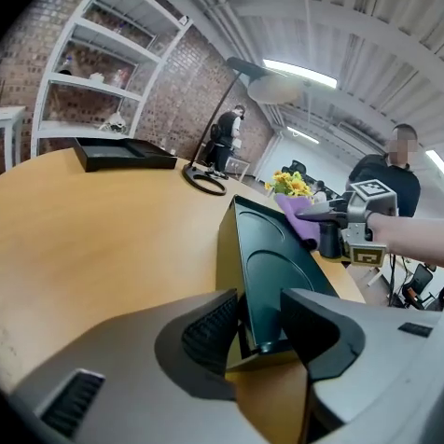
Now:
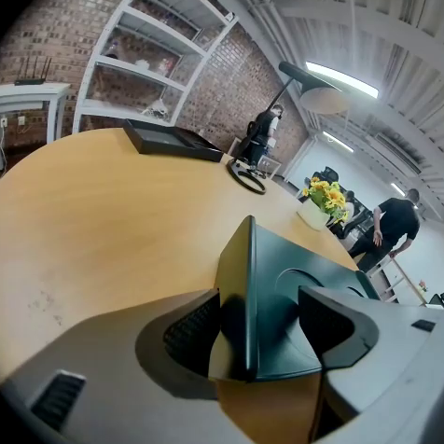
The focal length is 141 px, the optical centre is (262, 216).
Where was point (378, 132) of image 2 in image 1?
[340, 121]
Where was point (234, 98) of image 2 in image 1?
[194, 102]
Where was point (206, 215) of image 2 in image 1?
[152, 226]
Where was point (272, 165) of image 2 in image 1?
[241, 166]
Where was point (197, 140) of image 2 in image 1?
[149, 149]
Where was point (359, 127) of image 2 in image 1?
[322, 118]
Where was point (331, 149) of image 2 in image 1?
[297, 143]
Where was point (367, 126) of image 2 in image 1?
[330, 116]
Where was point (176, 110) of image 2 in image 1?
[134, 121]
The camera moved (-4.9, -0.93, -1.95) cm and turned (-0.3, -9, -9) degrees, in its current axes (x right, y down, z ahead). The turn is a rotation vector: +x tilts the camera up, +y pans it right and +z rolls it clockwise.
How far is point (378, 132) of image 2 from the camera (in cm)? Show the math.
In image 1: (340, 121)
Lens distortion: too large to triangulate
Estimated depth ~ 261.2 cm
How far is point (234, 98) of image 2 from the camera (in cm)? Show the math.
In image 1: (194, 102)
Lens distortion: too large to triangulate
Estimated depth ~ 213.5 cm
